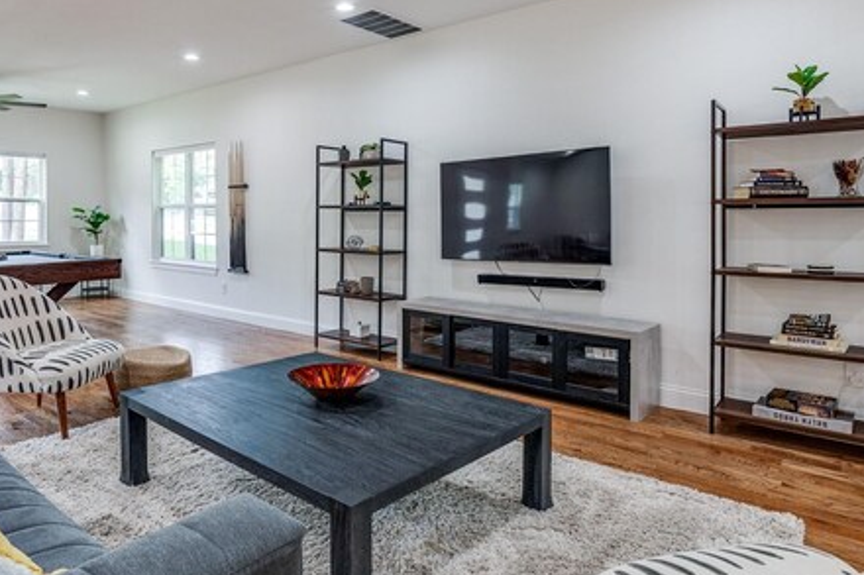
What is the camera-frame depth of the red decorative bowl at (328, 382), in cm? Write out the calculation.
Opposite edges: (288, 377), (379, 374)
Actual size across the line of sight: about 38.4 cm
Size in the image = sqrt((379 - 288)^2 + (377 - 374)^2) = 91 px
Focal length: about 600 px
Distance from the camera = focal length * actual size / size in the image = 600 * 38.4 / 91 = 253.2 cm
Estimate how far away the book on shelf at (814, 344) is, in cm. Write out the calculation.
Opposite edges: (769, 341), (849, 345)
Actual size across the line of sight: about 40.1 cm
Size in the image = sqrt((849 - 769)^2 + (345 - 341)^2) = 80 px
Distance from the camera = focal length * actual size / size in the image = 600 * 40.1 / 80 = 300.8 cm
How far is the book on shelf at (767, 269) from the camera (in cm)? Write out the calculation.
Opposite edges: (746, 267), (792, 271)
Actual size across the line of sight: about 24.0 cm
Size in the image = sqrt((792 - 746)^2 + (271 - 267)^2) = 46 px
Distance from the camera = focal length * actual size / size in the image = 600 * 24.0 / 46 = 313.0 cm
